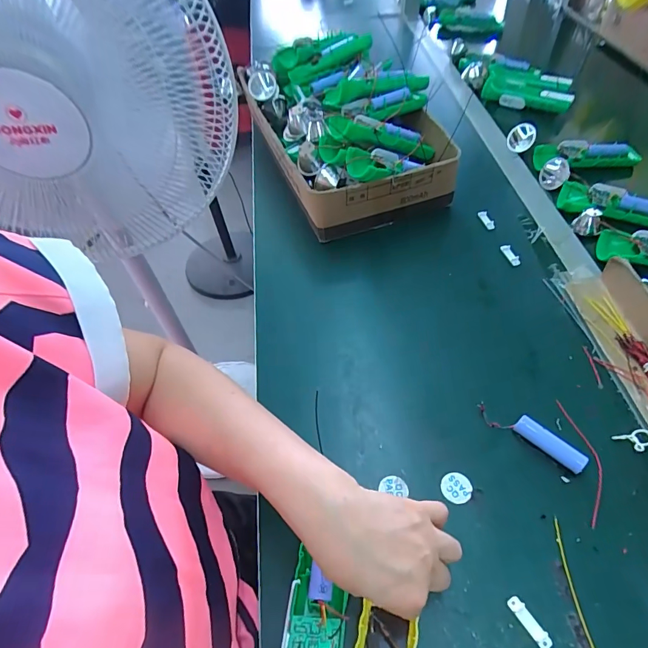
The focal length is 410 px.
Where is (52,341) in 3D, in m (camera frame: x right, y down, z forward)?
(-0.160, 0.012, 0.256)

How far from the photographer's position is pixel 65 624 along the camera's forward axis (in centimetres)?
16.9

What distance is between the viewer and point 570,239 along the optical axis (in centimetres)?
55.7

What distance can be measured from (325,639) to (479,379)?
27.7 cm

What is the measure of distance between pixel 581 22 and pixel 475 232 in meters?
1.113

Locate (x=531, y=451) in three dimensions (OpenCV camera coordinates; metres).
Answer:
(0.199, 0.122, 0.369)

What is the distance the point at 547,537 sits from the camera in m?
0.322

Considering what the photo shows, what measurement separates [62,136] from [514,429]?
1.774 feet

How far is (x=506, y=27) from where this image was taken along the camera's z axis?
1558 millimetres

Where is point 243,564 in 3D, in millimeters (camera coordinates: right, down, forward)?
(-84, 256, 422)

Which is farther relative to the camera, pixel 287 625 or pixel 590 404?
pixel 590 404

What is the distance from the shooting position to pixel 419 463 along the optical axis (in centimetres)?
37.0

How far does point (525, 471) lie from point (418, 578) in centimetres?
17.8

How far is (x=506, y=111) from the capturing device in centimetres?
86.7

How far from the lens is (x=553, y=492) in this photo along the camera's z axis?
1.128ft

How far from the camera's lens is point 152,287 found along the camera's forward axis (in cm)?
83.3

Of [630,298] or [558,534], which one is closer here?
[558,534]

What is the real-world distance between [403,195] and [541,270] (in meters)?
0.210

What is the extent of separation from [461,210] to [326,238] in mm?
209

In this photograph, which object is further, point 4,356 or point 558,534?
point 558,534

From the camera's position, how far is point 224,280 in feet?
5.162

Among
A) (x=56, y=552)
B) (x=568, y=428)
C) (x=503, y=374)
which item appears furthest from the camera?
(x=503, y=374)

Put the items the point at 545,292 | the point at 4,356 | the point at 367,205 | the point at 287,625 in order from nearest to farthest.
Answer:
1. the point at 4,356
2. the point at 287,625
3. the point at 545,292
4. the point at 367,205
